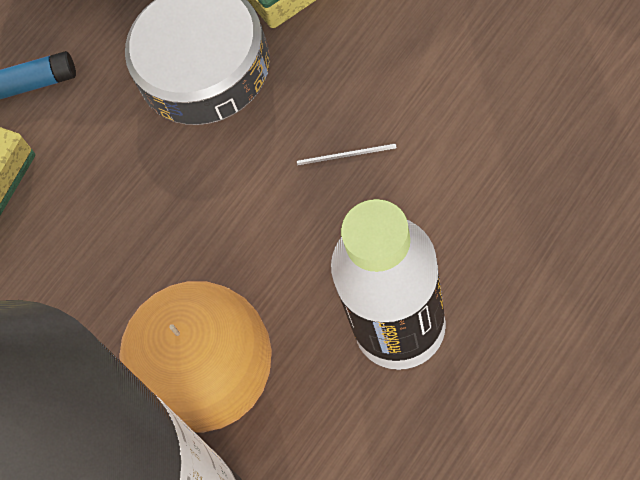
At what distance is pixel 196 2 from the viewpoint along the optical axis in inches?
26.48

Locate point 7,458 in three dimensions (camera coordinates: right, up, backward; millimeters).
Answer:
(-94, -65, -329)

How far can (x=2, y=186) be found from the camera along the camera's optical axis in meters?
0.664

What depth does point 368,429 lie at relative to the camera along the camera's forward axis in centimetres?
58.3

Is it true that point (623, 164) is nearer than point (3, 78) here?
Yes

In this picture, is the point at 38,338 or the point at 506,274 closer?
the point at 38,338

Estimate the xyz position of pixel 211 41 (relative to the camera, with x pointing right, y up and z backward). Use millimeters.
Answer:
(-65, 119, -659)

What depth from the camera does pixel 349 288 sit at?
51.4cm

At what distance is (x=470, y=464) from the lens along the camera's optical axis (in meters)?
0.567

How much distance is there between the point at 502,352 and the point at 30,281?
27.9cm

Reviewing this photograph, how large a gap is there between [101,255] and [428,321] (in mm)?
213

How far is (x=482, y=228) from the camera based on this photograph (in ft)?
2.035

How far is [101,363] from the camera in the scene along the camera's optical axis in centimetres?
36.4

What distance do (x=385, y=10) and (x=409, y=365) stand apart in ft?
0.771

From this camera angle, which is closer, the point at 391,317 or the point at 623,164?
the point at 391,317

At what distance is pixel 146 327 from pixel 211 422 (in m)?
0.058

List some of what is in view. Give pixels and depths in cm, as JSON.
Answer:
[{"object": "bottle", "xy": [389, 285], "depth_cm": 50.4}]

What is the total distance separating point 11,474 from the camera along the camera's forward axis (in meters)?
0.331
